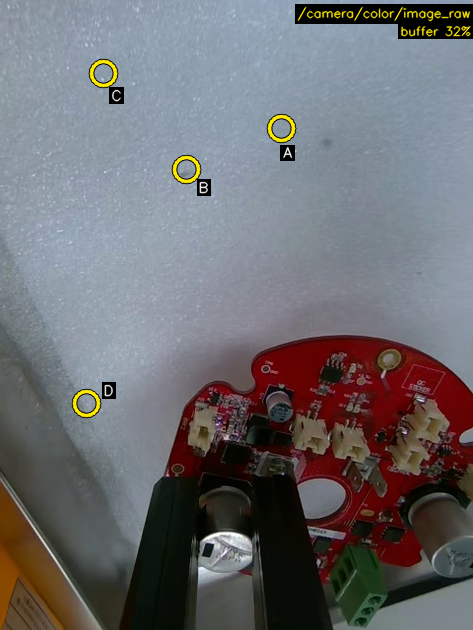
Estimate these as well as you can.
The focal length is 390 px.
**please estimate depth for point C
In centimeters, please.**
9.7 cm.

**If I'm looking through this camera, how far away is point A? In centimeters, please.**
10.8 cm.

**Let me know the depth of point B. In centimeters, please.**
10.8 cm.

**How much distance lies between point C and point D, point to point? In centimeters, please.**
9.8 cm.

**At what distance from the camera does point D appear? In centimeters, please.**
12.9 cm.

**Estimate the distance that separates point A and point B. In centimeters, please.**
2.9 cm.

